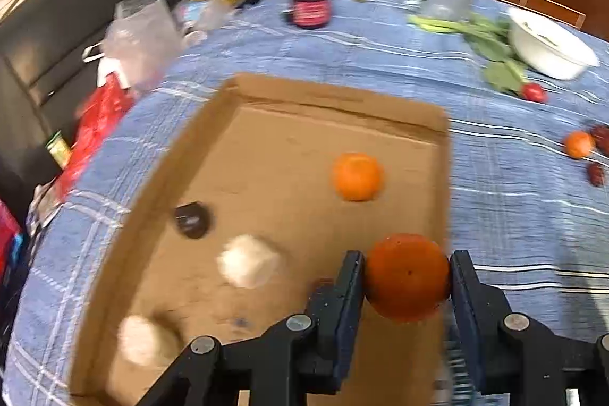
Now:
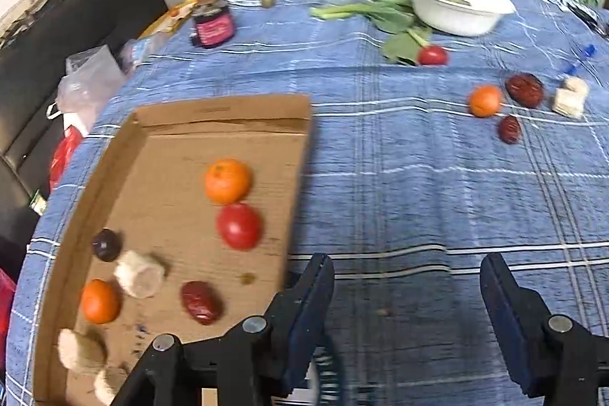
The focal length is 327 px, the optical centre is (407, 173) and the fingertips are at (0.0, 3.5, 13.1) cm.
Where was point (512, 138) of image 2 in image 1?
[598, 182]
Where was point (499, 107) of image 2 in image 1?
[588, 152]
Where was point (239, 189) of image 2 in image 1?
[375, 188]
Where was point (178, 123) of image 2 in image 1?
[286, 101]
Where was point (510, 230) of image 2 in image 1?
[597, 260]
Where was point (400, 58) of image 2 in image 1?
[507, 89]
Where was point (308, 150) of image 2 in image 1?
[442, 161]
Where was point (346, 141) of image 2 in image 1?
[466, 158]
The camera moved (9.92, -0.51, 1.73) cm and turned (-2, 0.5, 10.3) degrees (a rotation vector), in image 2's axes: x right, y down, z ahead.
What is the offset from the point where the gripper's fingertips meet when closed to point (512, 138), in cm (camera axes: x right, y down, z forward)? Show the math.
Same point in image 1: (598, 182)
Lens distortion: too large to triangulate
Estimated depth ≈ 28.0 cm
Right of the camera ≈ 9.3 cm
Down from the camera ≈ -3.1 cm
From the fingertips = (right, down, depth) - fingertips = (9.3, -3.1, 28.0) - (0.0, 3.5, 13.1) = (9.3, -6.6, 14.9) cm
If I closed now, would that point be between the fingertips? no
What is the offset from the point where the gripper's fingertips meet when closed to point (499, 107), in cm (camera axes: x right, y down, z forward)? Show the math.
Same point in image 1: (588, 152)
Lens distortion: too large to triangulate
Estimated depth ≈ 29.5 cm
Right of the camera ≈ 8.6 cm
Down from the camera ≈ -6.3 cm
From the fingertips = (right, down, depth) - fingertips = (8.6, -6.3, 29.5) - (0.0, 3.5, 13.1) = (8.6, -9.8, 16.4) cm
If I closed now, would that point be between the fingertips? no
